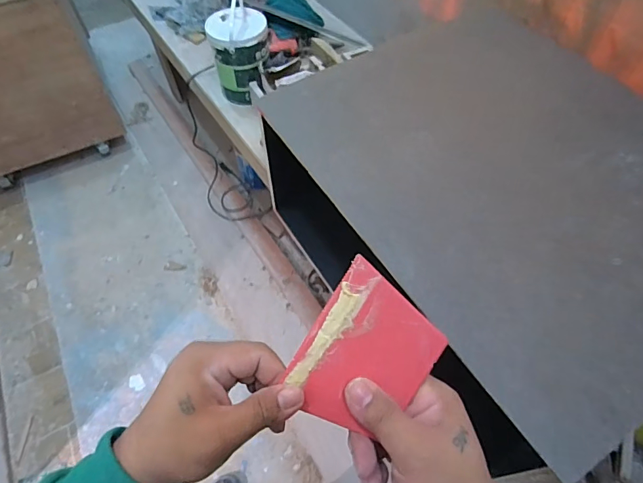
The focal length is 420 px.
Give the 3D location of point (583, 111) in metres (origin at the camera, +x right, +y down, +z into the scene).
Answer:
(0.486, -0.242, 0.787)

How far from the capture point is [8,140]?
154.0cm

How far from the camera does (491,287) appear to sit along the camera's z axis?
22.91 inches

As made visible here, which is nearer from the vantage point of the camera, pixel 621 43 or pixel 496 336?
pixel 496 336

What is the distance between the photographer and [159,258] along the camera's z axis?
1.571m

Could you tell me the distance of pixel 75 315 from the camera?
4.778ft

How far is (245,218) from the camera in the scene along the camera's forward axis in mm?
1631

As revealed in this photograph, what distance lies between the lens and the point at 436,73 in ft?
2.659

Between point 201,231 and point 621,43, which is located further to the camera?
point 201,231

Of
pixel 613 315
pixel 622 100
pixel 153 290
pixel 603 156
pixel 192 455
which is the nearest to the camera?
pixel 192 455

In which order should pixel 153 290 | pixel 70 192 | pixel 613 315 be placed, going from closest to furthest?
pixel 613 315 → pixel 153 290 → pixel 70 192

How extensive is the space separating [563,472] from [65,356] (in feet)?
4.656

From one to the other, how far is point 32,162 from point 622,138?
185.6 centimetres

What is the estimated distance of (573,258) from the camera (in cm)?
60.1

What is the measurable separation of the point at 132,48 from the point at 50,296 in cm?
135.5

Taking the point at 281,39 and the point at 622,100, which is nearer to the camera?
the point at 622,100

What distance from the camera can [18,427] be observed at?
4.123ft

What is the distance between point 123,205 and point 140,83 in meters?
0.700

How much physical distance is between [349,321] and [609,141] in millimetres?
679

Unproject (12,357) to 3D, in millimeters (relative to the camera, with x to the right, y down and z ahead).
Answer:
(-1004, 377, 1379)

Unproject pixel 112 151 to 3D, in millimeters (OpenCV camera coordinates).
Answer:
(-899, -388, 1824)

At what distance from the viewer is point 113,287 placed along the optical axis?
1512mm

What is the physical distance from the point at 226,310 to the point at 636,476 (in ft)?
3.904
